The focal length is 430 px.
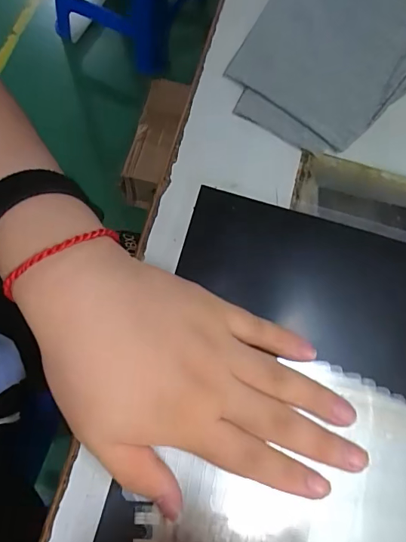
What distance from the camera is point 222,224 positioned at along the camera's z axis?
0.282 m

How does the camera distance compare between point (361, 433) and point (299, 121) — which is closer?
point (361, 433)

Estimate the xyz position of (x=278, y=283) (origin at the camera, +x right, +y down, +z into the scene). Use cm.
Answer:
(5.3, 0.8, 31.1)

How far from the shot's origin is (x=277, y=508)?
230 mm

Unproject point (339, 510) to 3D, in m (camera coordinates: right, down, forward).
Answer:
(0.069, 0.122, 0.235)

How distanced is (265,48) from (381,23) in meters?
0.088

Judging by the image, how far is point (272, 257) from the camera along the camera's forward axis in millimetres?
297

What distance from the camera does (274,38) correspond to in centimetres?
29.9

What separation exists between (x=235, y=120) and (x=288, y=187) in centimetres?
5.8

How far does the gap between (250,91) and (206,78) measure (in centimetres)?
3.2

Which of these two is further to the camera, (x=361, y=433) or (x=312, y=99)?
(x=312, y=99)

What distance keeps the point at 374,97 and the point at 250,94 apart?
0.085 m

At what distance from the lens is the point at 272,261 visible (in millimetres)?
300

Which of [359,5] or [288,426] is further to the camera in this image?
[359,5]

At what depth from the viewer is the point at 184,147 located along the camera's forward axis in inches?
10.97

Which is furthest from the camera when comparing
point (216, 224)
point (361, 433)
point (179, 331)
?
point (216, 224)

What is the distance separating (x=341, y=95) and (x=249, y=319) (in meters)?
0.167

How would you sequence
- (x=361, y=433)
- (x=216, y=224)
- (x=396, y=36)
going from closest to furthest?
1. (x=361, y=433)
2. (x=216, y=224)
3. (x=396, y=36)

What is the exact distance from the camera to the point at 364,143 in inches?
11.49

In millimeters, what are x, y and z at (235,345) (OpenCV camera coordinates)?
(17, 39, 230)

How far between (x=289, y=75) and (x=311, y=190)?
0.079 m

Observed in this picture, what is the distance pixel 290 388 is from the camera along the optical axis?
23.2cm

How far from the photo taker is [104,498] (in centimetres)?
22.4
